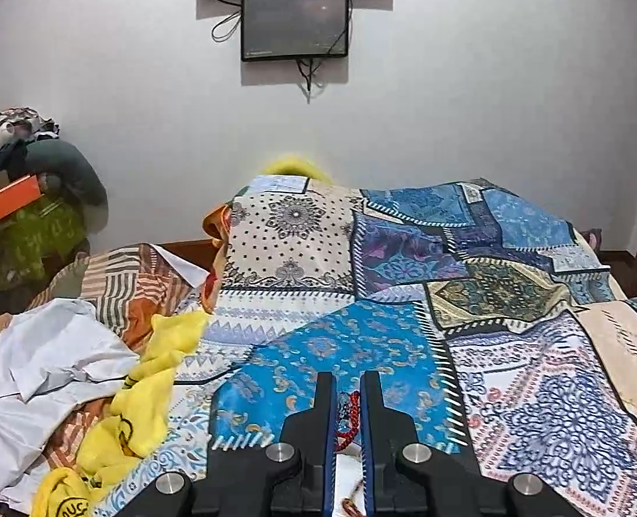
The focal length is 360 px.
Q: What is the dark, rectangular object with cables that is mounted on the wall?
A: A wall-mounted screen
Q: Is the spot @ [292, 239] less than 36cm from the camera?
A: no
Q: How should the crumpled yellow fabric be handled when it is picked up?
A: Pinch a raised fold gently and lift it slowly so that it does not drag the neighbouring fabrics.
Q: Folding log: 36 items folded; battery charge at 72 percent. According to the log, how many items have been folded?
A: 36 items
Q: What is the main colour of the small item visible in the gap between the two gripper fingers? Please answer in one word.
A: Red
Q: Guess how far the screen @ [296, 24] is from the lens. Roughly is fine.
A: 113cm
